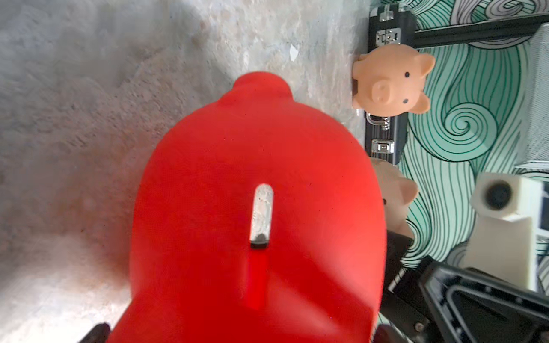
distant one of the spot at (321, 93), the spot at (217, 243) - the spot at (321, 93)
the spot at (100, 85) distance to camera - 4.4 in
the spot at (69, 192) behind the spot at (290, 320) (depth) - 1.0 in
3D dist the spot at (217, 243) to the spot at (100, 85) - 3.3 in
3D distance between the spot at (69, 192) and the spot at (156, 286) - 2.3 in
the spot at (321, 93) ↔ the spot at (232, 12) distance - 7.8 in
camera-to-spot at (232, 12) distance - 7.5 in
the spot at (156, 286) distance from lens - 3.1 in
